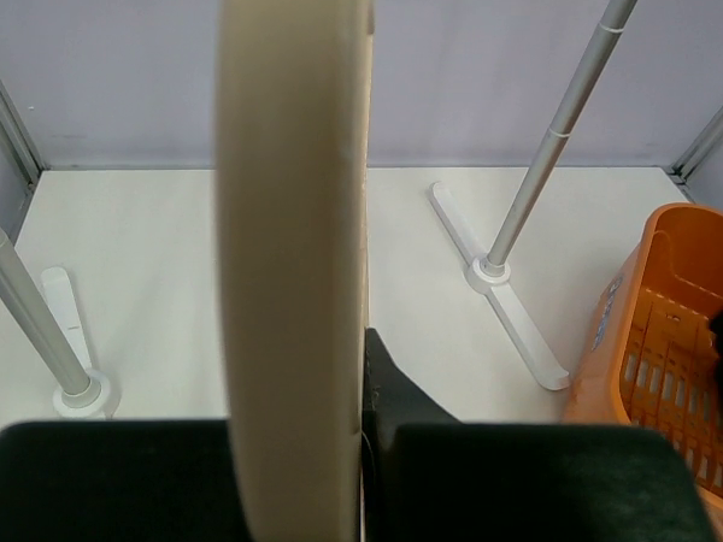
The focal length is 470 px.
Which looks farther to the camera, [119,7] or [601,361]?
[119,7]

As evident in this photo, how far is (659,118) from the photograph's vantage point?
86.2 centimetres

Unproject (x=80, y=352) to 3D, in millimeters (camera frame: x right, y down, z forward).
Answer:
(-311, 90, 512)

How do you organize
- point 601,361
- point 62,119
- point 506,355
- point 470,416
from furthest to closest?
1. point 62,119
2. point 506,355
3. point 470,416
4. point 601,361

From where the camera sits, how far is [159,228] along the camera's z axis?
0.664 metres

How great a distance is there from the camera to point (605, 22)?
0.393 meters

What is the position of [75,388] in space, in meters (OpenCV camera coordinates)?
(-0.282, 0.116, 0.454)

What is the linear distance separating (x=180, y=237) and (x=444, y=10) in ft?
1.583

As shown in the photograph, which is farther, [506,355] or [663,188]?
[663,188]

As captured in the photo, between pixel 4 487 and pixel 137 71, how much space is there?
0.733 meters

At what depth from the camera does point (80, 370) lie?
45.0 cm

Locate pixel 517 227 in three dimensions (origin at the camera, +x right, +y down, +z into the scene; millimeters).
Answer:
(192, -54, 579)

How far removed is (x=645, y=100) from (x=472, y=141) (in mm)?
309

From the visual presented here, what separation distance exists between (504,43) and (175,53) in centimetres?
47.0

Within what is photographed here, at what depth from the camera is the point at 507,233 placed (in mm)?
591

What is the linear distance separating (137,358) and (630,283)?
0.548m

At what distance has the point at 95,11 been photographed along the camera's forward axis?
0.578 metres

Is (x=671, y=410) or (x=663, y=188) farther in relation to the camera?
(x=663, y=188)

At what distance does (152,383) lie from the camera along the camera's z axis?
518 mm

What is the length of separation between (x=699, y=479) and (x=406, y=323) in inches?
23.02

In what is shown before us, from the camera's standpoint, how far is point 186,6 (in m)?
0.592

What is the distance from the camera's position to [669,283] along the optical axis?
641 millimetres

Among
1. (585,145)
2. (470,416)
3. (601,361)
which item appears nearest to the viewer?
(601,361)
